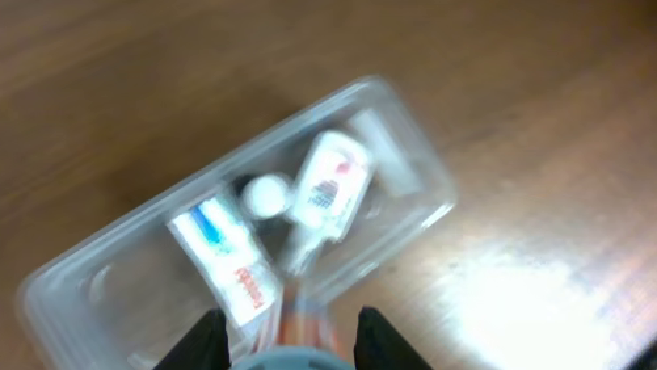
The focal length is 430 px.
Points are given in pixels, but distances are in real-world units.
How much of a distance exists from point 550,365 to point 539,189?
19.5 centimetres

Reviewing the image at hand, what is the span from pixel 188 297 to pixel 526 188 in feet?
1.292

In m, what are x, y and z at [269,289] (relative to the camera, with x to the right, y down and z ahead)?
(-0.053, 0.092, 0.374)

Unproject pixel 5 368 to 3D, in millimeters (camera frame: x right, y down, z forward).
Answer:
(-270, 154, 335)

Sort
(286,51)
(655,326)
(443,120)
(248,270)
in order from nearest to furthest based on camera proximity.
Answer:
1. (248,270)
2. (286,51)
3. (443,120)
4. (655,326)

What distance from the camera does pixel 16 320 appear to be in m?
0.343

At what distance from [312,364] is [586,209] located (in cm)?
55.6

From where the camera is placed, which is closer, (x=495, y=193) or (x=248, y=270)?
(x=248, y=270)

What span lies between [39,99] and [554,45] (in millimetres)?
593

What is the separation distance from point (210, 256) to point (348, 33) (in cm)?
28.9

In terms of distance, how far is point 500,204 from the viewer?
0.498 metres

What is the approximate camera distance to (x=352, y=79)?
0.468 meters

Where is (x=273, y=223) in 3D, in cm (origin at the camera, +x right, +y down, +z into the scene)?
(-5.5, 3.8, 41.5)

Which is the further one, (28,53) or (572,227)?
(572,227)

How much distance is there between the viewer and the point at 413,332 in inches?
17.50

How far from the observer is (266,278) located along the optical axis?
0.372 metres

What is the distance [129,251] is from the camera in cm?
37.4

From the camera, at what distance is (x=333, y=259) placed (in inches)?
16.95

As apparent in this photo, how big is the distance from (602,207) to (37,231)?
0.619 meters

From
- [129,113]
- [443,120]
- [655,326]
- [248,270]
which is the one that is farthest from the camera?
[655,326]

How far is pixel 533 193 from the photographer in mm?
514

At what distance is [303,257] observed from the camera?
1.330 feet

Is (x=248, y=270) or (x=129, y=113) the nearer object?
(x=248, y=270)
